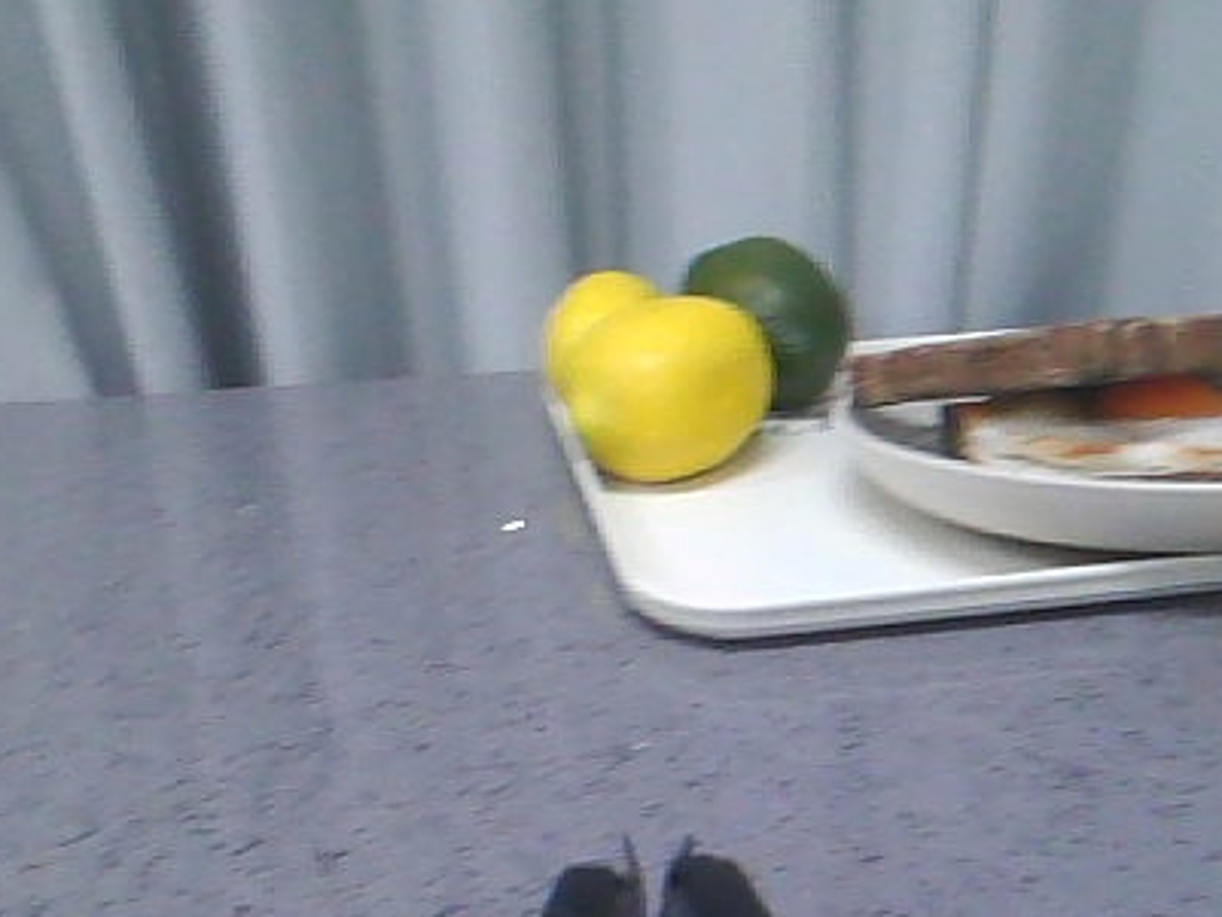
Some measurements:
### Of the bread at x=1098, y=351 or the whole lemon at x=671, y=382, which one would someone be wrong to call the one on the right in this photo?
The whole lemon

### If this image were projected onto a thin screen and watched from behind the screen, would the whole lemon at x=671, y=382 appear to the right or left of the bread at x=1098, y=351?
Right

